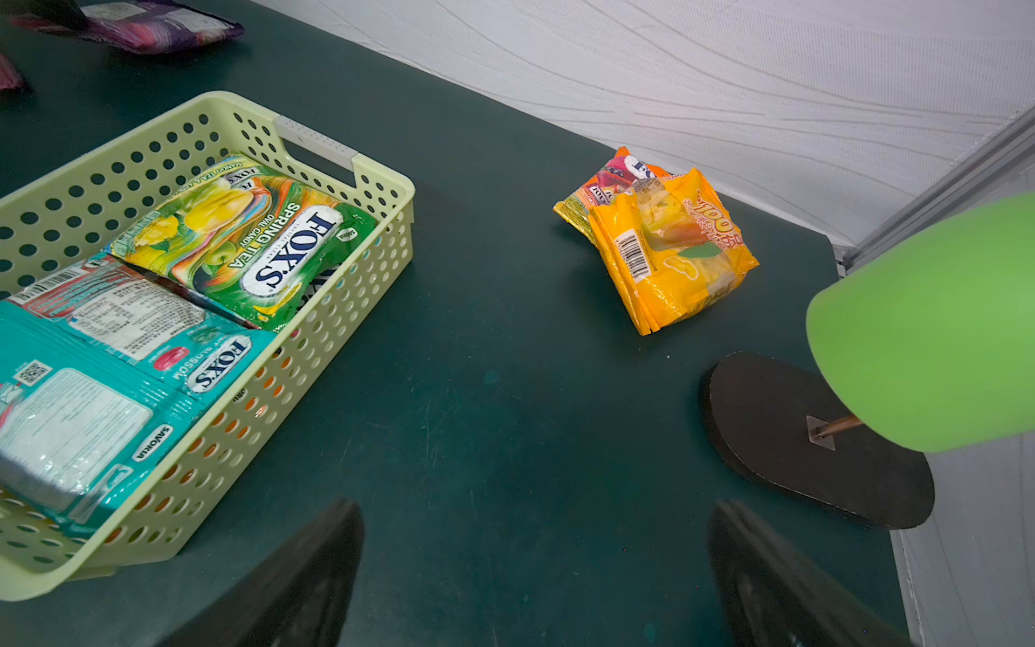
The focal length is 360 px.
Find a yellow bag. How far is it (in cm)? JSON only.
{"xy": [670, 241], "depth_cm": 38.1}
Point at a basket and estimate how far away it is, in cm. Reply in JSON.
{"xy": [120, 180], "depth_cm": 28.3}
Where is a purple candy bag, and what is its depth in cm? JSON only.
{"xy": [145, 25], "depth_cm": 42.8}
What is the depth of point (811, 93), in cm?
42.2
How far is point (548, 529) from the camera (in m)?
0.280
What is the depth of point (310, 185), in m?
0.352
